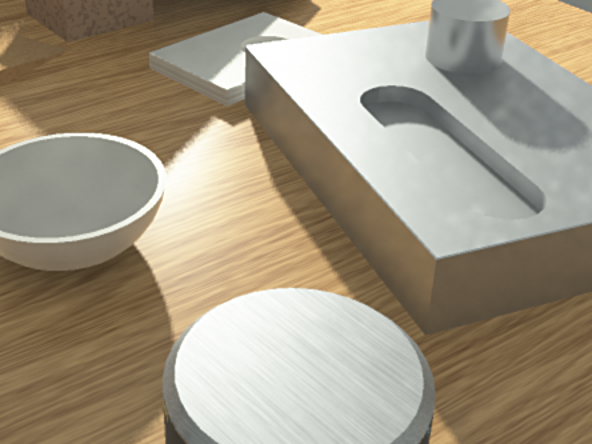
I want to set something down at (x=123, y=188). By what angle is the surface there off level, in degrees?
roughly 50 deg
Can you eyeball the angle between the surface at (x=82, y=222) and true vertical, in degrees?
roughly 90 deg
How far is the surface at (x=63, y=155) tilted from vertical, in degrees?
roughly 21 deg
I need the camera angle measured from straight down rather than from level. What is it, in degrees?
roughly 55 deg
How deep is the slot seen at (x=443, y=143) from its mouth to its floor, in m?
roughly 0.009 m
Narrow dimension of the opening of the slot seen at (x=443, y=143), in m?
roughly 0.036 m
